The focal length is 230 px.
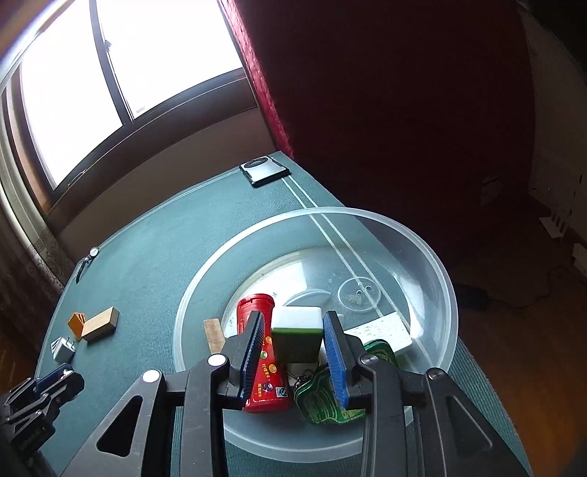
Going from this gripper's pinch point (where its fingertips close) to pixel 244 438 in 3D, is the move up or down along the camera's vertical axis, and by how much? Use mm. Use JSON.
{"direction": "down", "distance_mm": 67}

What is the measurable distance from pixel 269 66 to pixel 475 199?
2.979 feet

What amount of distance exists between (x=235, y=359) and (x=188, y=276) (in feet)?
0.718

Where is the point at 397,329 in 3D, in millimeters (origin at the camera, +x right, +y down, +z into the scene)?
(73, 50, 144)

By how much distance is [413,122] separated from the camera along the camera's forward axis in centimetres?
47.6

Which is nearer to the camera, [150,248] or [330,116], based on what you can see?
[150,248]

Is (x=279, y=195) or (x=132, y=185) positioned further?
(x=132, y=185)

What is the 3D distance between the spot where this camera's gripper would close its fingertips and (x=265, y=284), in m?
0.103

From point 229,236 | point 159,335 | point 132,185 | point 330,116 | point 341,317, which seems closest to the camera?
point 341,317

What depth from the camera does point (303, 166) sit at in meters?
0.486

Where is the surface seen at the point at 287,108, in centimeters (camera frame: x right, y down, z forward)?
(-1.7, -31.9, 40.3)

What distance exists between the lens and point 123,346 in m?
0.207

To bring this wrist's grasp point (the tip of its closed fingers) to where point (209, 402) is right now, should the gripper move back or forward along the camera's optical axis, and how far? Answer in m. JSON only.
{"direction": "back", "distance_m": 0.072}

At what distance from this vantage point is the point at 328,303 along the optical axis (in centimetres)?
19.2

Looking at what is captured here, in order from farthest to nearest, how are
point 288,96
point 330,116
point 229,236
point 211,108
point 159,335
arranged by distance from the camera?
point 211,108 → point 330,116 → point 288,96 → point 229,236 → point 159,335

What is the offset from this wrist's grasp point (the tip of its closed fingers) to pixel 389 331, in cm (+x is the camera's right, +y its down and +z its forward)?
(6.6, 1.5, 1.5)

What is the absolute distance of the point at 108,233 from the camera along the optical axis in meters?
0.654

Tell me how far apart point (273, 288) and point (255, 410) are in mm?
122

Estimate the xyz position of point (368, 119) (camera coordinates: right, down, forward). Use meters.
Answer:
(0.176, -0.335, 0.448)

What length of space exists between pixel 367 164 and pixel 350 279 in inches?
16.78

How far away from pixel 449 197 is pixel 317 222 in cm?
68.0

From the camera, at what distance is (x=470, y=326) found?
67.7 cm

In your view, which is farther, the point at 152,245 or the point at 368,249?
the point at 152,245

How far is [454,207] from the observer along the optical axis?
2.275 feet

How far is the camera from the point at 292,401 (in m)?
0.129

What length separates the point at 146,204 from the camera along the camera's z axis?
0.651 meters

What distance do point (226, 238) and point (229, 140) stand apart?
477mm
